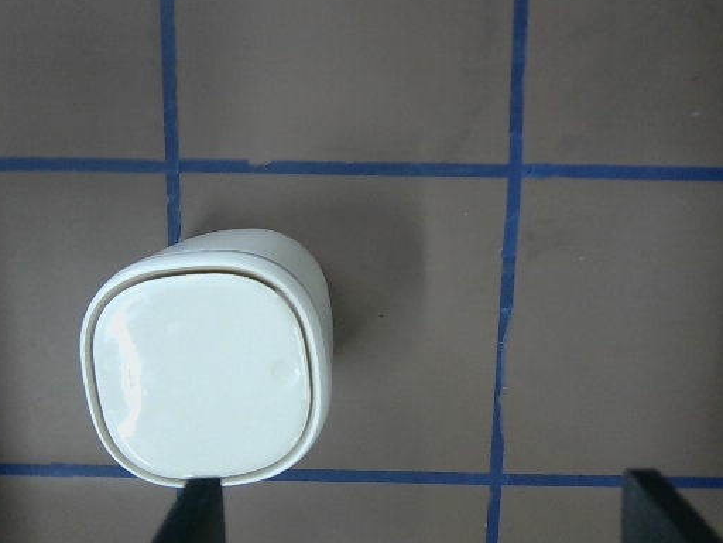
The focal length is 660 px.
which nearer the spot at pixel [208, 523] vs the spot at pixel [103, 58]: The spot at pixel [208, 523].
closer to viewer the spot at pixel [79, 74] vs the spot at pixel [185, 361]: The spot at pixel [185, 361].
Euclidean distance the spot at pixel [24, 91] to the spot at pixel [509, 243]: 36 cm.
